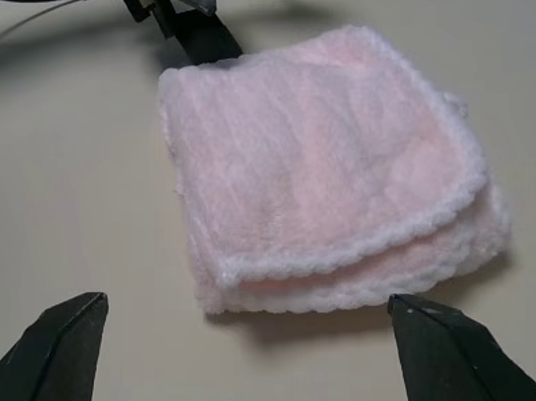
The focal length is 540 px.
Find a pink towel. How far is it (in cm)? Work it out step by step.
Location: (338, 190)
Edges: (185, 208), (475, 138)
Span in pixels = √((475 - 185)² + (208 - 138)²) = 298 px
True span ≈ 11.7 cm
Distance from the camera = focal length × true span / span in pixels = 540 × 11.7 / 298 = 21.2 cm
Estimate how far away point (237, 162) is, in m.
0.218
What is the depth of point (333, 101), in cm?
23.3
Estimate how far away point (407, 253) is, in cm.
19.6
